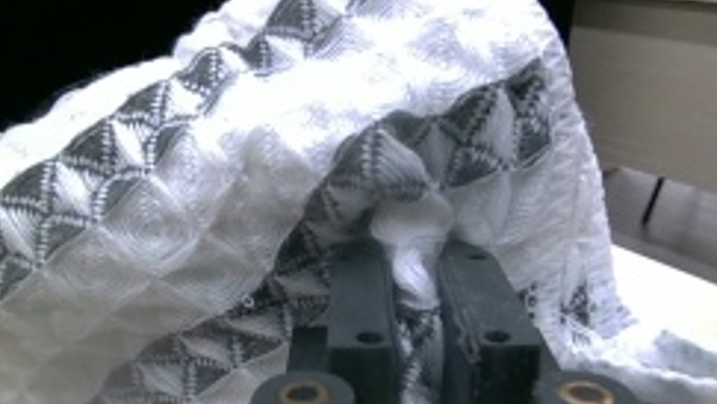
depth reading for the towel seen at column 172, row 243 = 10 cm
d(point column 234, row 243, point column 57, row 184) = 3 cm
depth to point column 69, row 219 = 10 cm
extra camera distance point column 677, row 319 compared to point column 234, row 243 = 35 cm
